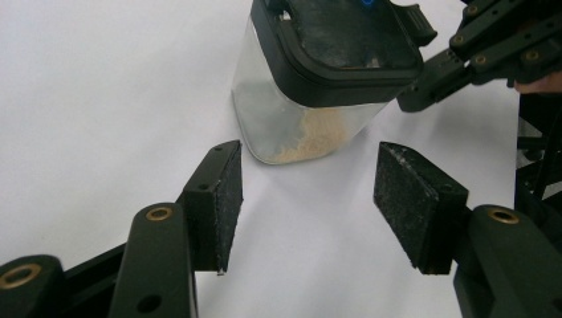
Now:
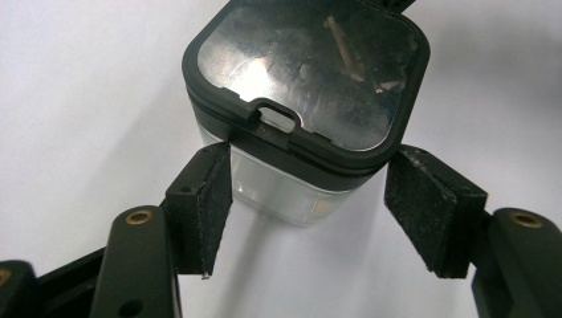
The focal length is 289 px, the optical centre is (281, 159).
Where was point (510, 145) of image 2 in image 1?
[455, 137]
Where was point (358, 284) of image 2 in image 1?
[329, 197]
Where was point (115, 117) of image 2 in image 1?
[157, 29]
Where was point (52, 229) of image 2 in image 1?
[89, 93]
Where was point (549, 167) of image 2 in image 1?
[479, 159]
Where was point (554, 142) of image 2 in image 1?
[485, 144]
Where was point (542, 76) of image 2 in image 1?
[485, 99]
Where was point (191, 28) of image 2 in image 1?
out of view
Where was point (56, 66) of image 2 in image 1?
out of view
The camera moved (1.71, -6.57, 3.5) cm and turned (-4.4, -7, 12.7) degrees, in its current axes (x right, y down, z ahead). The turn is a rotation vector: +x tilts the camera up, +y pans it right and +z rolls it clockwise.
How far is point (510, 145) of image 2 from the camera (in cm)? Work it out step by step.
Match in image 1: (455, 137)
Lens distortion: small
Without the rotation = (455, 137) rotated by (4.4, 7, -12.7) degrees = (497, 66)
Shift in y = 66 − 145 = -79 px
Pixels from centre = 66 − 159 = -93 px
Depth = (focal length × move down − pixels from centre × move ahead) ÷ shift = (289 × (-6.57) − (-93) × 3.5) ÷ (-79) = (-1898.73 − (-325.5)) ÷ (-79) = -1573.23 ÷ (-79) = 19.9 cm
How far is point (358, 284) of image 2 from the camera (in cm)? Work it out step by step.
Match in image 1: (329, 197)
Lens distortion: small
Without the rotation = (329, 197) rotated by (4.4, 7, -12.7) degrees = (371, 160)
Shift in y = 160 − 284 = -124 px
Pixels from centre = 160 − 159 = 1 px
Depth = (focal length × move down − pixels from centre × move ahead) ÷ shift = (289 × (-6.57) − 1 × 3.5) ÷ (-124) = (-1898.73 − 3.5) ÷ (-124) = -1902.23 ÷ (-124) = 15.3 cm
